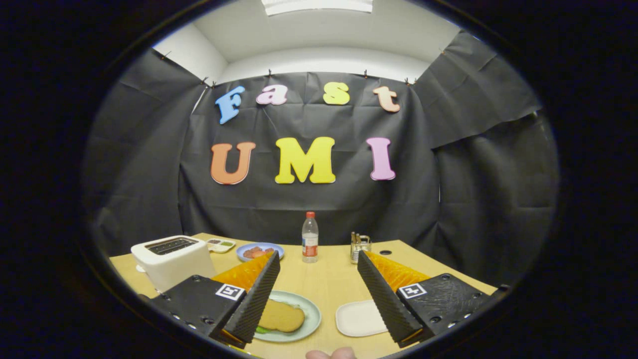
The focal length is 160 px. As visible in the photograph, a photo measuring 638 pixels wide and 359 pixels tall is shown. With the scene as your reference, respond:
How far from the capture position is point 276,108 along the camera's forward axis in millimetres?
959

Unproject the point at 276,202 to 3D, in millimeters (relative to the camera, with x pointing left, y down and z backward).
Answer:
(270, 131, -894)

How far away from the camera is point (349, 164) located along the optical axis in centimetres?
95.8

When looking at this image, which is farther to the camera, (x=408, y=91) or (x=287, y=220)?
(x=408, y=91)

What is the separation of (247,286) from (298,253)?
638 mm

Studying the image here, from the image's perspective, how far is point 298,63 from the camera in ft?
3.282

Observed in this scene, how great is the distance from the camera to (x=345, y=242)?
2.978 feet

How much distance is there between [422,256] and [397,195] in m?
0.533

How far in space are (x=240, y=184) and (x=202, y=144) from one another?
46.6 centimetres

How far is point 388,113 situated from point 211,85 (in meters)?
1.592

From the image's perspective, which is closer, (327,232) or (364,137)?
(327,232)

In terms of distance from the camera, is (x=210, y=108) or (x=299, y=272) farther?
(x=210, y=108)

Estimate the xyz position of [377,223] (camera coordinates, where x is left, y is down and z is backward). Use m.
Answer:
(-0.334, 0.293, -0.939)

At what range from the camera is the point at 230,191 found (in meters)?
0.862

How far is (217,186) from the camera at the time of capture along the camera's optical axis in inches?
33.49

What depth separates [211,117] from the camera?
0.900 meters

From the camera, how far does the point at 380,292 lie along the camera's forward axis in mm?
80
